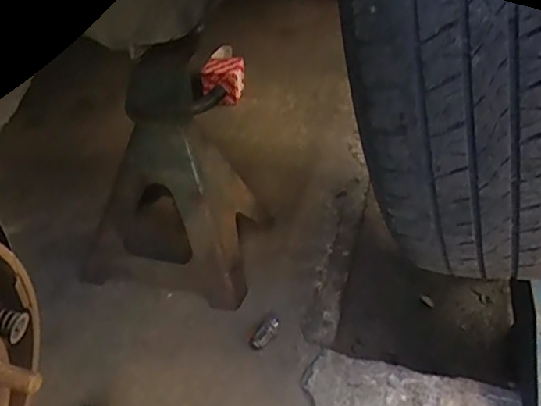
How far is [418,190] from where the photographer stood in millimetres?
463

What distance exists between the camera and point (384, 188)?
0.483 meters

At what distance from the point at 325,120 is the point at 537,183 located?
817 mm

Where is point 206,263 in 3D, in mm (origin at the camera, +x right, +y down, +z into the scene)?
(-94, 89, 801)

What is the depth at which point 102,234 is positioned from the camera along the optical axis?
2.729 ft

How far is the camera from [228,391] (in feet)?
2.277

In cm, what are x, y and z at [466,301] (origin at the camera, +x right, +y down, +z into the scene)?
(33.0, 16.6, 91.9)

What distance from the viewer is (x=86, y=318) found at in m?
0.795

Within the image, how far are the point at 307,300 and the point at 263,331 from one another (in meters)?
0.115

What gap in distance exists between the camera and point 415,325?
87.2 centimetres

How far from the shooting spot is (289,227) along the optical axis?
978 mm

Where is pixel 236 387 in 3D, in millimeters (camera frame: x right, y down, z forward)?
(-43, 237, 700)

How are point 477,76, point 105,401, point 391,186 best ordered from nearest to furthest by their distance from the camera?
point 477,76 < point 391,186 < point 105,401

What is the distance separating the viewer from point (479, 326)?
874mm

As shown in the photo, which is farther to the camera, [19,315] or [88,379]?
[88,379]

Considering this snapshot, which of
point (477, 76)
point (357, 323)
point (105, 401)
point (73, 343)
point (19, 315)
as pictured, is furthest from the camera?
point (357, 323)

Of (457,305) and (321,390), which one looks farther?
(457,305)

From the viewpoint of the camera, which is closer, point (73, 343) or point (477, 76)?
point (477, 76)

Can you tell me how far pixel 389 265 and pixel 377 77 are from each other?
578 millimetres

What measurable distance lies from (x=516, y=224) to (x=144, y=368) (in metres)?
0.495

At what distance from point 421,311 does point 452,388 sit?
220 mm

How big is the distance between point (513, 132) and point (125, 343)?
22.41 inches

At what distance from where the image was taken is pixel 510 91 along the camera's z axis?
1.266 feet
